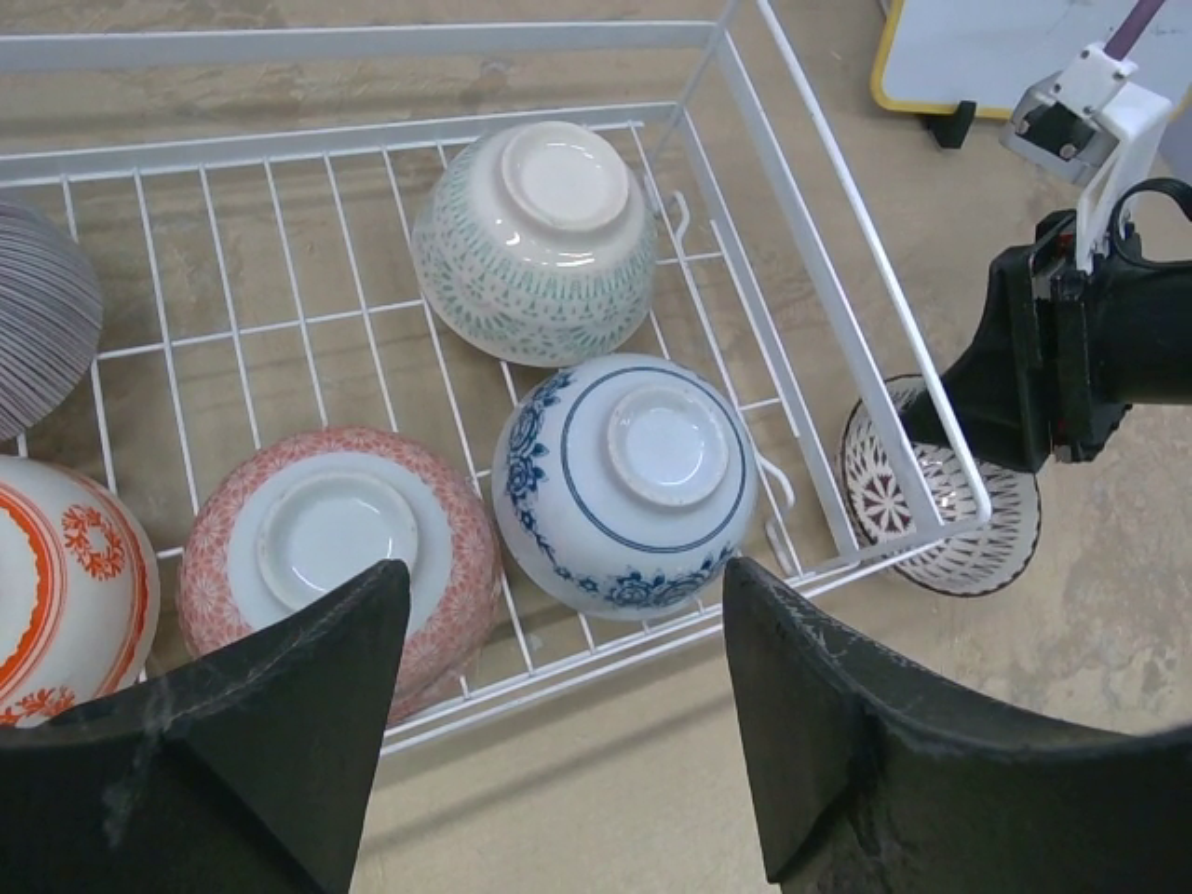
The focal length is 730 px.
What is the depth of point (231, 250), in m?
0.35
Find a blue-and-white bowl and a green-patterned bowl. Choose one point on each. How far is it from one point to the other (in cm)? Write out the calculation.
Blue-and-white bowl: pixel (623, 464), depth ≈ 26.6 cm
Green-patterned bowl: pixel (535, 237), depth ≈ 28.7 cm
Gap in the image plane ≈ 9.6 cm
Depth gap = 28.7 - 26.6 = 2.1 cm
Distance = √(gap in the image plane² + depth gap²) = √(9.6² + 2.1²) = 9.8 cm
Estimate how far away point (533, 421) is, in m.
0.29
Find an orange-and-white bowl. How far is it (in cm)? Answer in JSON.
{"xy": [81, 604], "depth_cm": 22.1}
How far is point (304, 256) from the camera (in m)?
0.36
